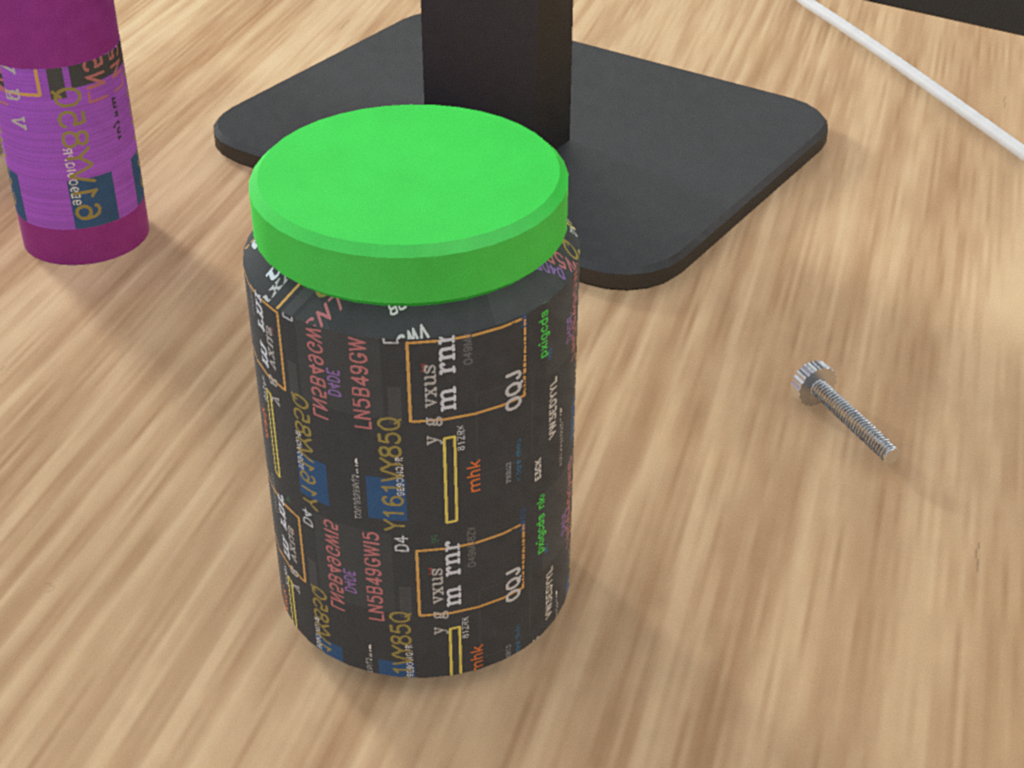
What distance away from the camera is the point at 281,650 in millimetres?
394

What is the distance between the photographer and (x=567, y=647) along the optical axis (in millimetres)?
395

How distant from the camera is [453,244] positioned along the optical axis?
0.31 meters

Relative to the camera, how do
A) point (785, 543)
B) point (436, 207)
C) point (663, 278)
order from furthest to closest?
point (663, 278)
point (785, 543)
point (436, 207)

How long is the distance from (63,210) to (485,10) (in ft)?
0.57

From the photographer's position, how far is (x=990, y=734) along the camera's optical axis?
37.1 cm

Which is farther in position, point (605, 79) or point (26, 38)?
point (605, 79)

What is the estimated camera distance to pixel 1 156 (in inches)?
24.61

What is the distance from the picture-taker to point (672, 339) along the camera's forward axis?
0.51 metres

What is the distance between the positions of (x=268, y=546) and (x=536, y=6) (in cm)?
24.3

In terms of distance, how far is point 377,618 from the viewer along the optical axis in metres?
0.37

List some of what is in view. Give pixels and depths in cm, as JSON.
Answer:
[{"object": "jar", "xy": [416, 383], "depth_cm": 32.6}]

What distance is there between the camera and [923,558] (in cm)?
42.4

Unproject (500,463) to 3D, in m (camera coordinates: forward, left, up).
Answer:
(0.346, 0.003, -0.018)

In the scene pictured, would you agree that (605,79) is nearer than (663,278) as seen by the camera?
No

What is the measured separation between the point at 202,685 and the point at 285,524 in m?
0.05

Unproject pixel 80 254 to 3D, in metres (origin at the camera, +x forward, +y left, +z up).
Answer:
(0.551, 0.158, 0.047)

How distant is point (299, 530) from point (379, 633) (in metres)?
0.03
